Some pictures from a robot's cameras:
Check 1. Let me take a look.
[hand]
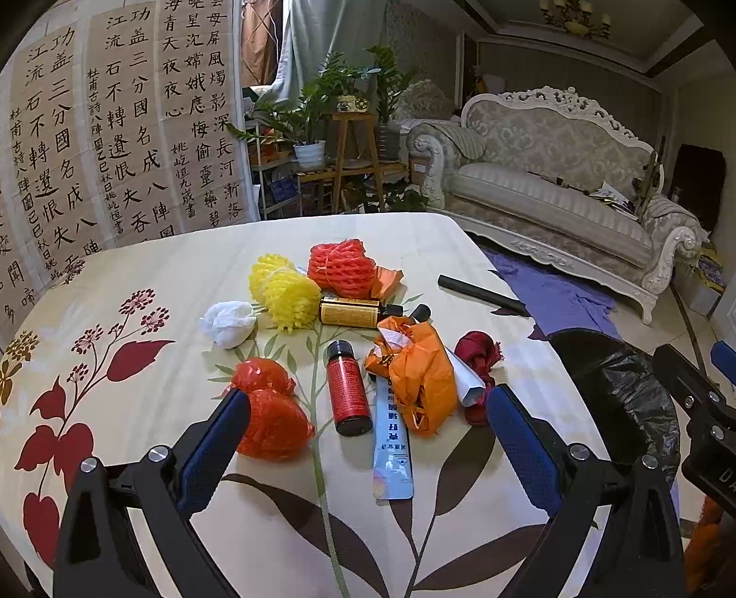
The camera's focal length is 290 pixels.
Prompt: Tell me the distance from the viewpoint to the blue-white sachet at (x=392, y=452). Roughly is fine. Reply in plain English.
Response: The z-distance from the camera to the blue-white sachet at (x=392, y=452) is 16 cm.

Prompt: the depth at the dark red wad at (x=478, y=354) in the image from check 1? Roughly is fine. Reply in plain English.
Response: The dark red wad at (x=478, y=354) in the image from check 1 is at a depth of 20 cm.

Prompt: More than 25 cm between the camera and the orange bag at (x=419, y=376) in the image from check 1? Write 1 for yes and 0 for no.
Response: 0

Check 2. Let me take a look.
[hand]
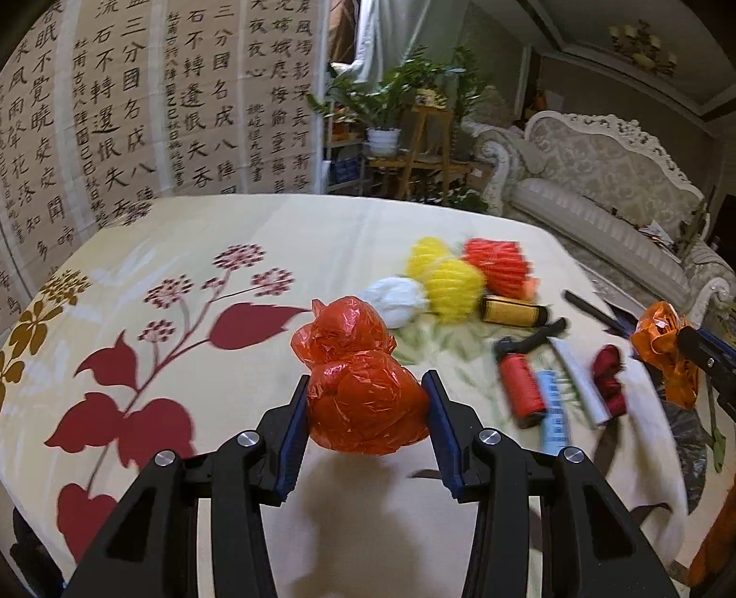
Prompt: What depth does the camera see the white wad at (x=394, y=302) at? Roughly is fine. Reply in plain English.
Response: The white wad at (x=394, y=302) appears at a camera distance of 22 cm.

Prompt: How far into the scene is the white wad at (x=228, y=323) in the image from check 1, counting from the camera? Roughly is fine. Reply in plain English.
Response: Relative to the camera, the white wad at (x=228, y=323) in the image from check 1 sits at a depth of 22 cm.

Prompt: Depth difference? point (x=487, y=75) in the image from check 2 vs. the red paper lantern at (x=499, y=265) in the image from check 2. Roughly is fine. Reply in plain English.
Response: Point (x=487, y=75) in the image from check 2 is farther from the camera than the red paper lantern at (x=499, y=265) in the image from check 2 by 99 cm.

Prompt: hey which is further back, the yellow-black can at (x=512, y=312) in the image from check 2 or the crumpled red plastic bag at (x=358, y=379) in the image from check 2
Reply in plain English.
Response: Checking the yellow-black can at (x=512, y=312) in the image from check 2 against the crumpled red plastic bag at (x=358, y=379) in the image from check 2, the farther from the camera turns out to be the yellow-black can.

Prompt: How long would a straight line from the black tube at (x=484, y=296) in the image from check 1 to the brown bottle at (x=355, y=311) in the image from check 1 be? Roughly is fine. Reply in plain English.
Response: The direct distance between the black tube at (x=484, y=296) in the image from check 1 and the brown bottle at (x=355, y=311) in the image from check 1 works out to 14 cm.

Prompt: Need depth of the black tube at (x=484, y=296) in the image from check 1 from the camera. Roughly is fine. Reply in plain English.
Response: Seen from the camera, the black tube at (x=484, y=296) in the image from check 1 lies at a depth of 29 cm.

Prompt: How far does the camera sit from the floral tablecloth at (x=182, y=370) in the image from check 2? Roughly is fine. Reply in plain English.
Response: The range from the camera to the floral tablecloth at (x=182, y=370) in the image from check 2 is 18 cm.

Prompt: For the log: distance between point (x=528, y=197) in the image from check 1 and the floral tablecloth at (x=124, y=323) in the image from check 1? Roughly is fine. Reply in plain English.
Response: From point (x=528, y=197) in the image from check 1 to the floral tablecloth at (x=124, y=323) in the image from check 1 it is 168 cm.

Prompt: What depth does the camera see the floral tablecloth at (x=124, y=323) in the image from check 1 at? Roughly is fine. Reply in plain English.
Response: The estimated depth of the floral tablecloth at (x=124, y=323) in the image from check 1 from the camera is 26 cm.

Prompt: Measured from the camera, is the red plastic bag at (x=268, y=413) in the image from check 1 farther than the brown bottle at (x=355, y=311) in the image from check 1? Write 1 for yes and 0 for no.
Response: 0

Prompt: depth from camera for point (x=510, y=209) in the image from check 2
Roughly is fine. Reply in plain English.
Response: The distance from the camera to point (x=510, y=209) in the image from check 2 is 158 cm.

